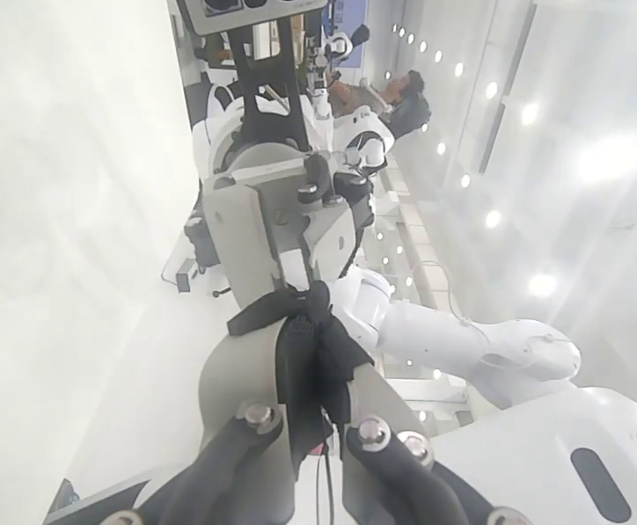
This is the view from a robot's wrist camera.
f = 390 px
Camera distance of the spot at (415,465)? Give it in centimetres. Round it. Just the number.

8

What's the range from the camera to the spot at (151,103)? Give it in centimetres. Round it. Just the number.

55

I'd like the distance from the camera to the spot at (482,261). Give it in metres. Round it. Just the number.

5.90

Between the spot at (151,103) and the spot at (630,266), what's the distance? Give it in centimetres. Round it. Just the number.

504

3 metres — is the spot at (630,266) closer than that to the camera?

No

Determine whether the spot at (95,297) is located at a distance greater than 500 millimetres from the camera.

No

